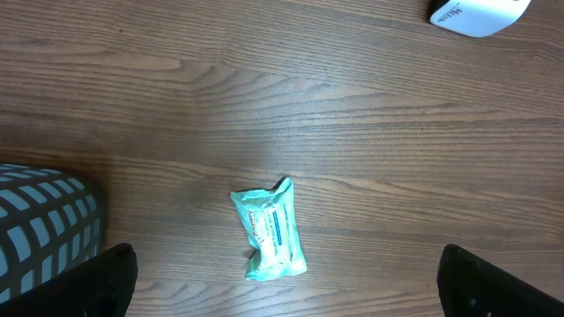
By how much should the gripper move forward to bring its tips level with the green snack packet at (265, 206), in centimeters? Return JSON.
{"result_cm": 21.8}
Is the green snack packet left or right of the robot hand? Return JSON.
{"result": "left"}
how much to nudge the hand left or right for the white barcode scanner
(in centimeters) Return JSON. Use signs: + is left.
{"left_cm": -23.0}
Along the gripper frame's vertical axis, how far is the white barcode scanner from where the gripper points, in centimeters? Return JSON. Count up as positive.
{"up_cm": 7.5}
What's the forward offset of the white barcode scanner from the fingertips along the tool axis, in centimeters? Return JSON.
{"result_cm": 31.1}
